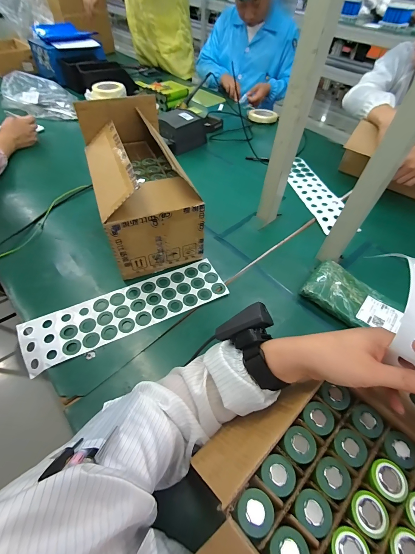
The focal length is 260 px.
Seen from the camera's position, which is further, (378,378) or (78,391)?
(78,391)

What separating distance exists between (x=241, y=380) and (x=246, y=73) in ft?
5.223

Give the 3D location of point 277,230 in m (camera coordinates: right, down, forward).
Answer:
(0.189, -0.126, 0.707)

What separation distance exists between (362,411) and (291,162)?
50.2 cm

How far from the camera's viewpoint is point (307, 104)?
49.2cm

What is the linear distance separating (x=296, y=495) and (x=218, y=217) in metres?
0.603

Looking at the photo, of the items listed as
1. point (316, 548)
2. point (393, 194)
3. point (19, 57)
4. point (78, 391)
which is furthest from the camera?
point (19, 57)

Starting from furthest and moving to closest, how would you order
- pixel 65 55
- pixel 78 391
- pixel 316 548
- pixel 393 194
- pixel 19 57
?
pixel 19 57 → pixel 65 55 → pixel 393 194 → pixel 78 391 → pixel 316 548

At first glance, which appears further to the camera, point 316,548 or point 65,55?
point 65,55

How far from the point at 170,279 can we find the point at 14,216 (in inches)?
18.40

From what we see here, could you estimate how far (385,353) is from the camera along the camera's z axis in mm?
248

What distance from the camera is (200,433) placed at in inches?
12.95

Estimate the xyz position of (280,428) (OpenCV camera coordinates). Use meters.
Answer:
(0.078, 0.162, 0.279)

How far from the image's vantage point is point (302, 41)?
0.436 meters

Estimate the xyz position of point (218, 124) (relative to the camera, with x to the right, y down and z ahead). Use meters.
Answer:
(0.046, -0.626, 1.075)

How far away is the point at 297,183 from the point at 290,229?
0.239 metres

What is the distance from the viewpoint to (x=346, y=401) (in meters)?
0.301

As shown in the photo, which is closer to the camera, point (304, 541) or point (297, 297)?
point (304, 541)

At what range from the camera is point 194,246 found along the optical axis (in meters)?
0.581

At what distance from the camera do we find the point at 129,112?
61.2 centimetres

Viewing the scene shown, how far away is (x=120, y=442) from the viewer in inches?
10.46

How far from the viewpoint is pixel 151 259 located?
0.562 m

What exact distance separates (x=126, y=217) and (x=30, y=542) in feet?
1.358
